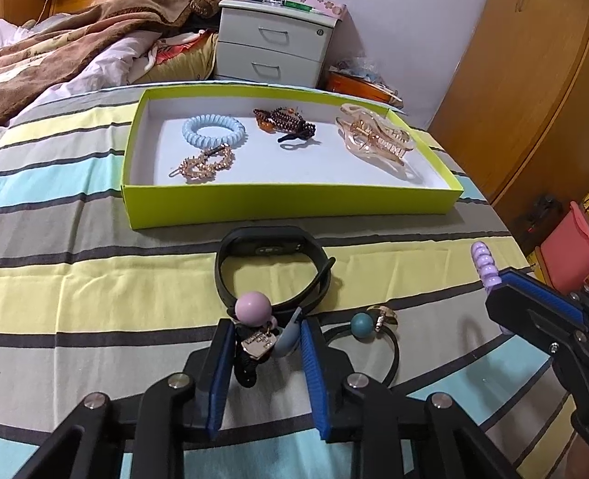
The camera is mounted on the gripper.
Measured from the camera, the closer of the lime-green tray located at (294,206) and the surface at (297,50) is the lime-green tray located at (294,206).
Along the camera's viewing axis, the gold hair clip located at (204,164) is eight inches out.
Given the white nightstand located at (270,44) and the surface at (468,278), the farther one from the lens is the white nightstand located at (270,44).
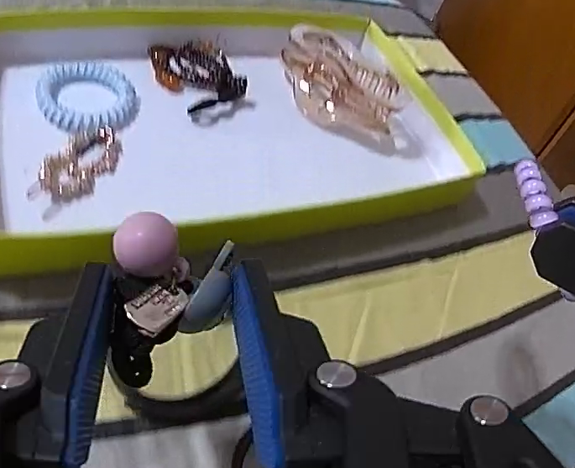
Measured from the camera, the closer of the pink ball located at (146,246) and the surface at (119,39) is the pink ball located at (146,246).
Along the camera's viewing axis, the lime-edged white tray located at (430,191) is eleven inches out.
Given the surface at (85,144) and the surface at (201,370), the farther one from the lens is the surface at (85,144).
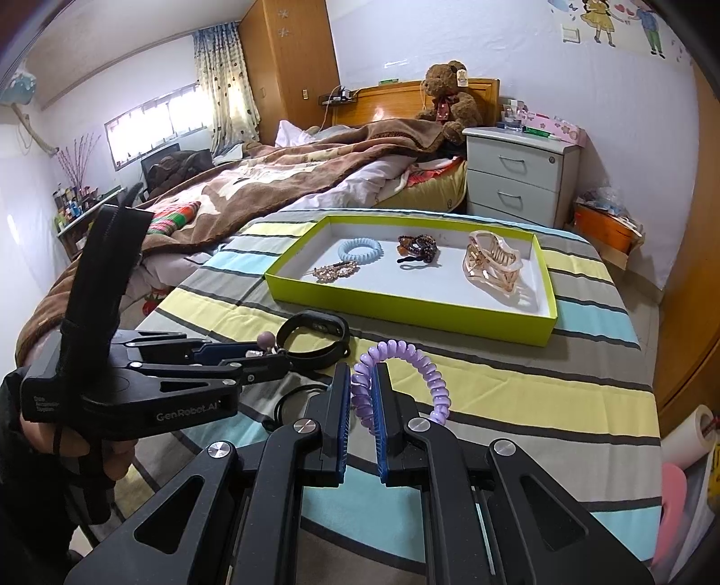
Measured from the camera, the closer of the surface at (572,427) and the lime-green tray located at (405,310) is the surface at (572,427).
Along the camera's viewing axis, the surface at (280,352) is eight inches out.
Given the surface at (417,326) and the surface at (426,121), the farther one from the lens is the surface at (426,121).
